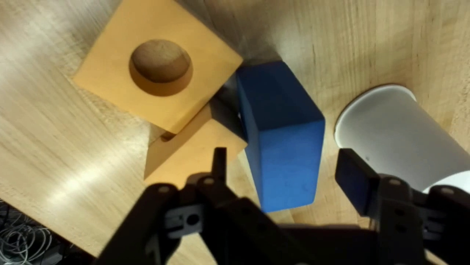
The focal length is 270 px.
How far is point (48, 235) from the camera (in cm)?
174.3
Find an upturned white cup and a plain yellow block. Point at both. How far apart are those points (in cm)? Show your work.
Upturned white cup: at (400, 140), depth ≈ 20.3 cm
Plain yellow block: at (199, 149), depth ≈ 19.3 cm
Gap in the image plane ≈ 15.0 cm
Depth gap = 20.3 − 19.3 = 1.0 cm
Straight-line distance = √(gap in the image plane² + depth gap²) = √(15.0² + 1.0²) = 15.0 cm
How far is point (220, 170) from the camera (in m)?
0.131
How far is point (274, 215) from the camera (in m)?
0.338
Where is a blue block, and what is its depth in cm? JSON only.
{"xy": [284, 136], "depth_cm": 15.1}
